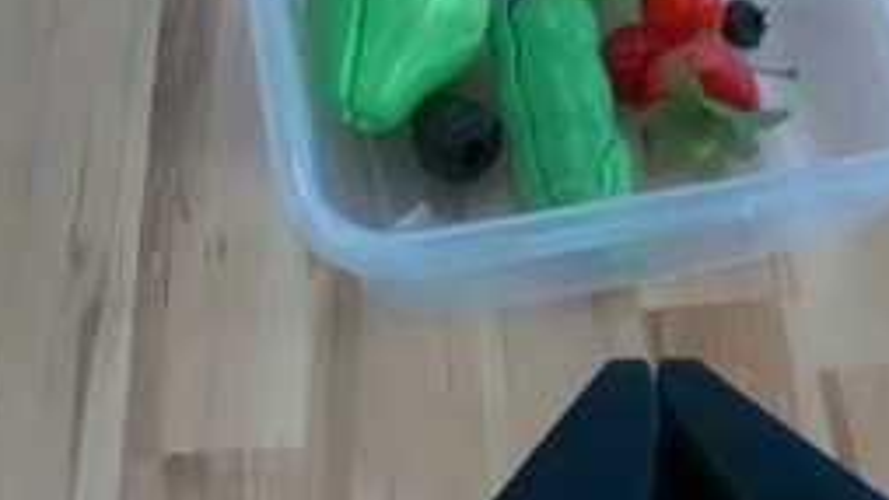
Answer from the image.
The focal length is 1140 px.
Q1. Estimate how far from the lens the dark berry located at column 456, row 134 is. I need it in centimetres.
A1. About 31.4 centimetres from the camera.

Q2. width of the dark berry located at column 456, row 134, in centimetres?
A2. That'd be about 2.6 centimetres.

